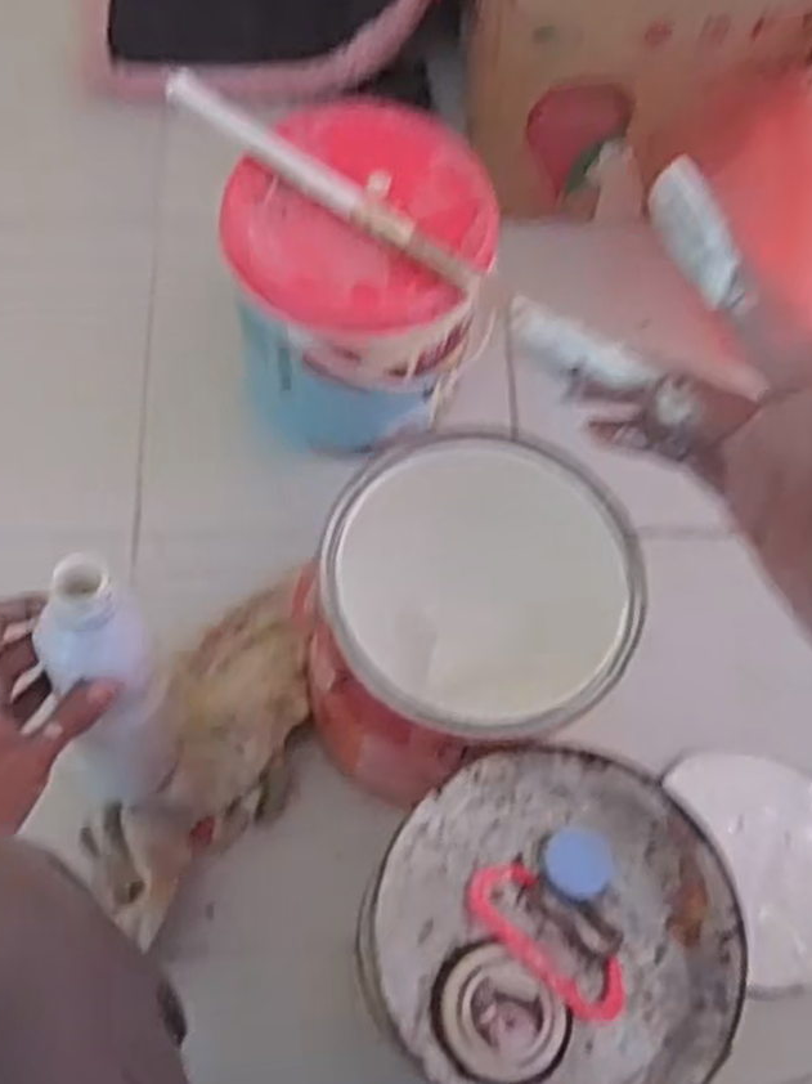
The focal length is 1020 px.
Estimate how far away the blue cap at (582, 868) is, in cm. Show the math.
Endpoints: (577, 826), (577, 901)
True size ~ 3.6 cm
Apparent size = 901 - 826 = 75 px
Depth = focal length * true size / apparent size = 1020 * 3.6 / 75 = 49.0 cm
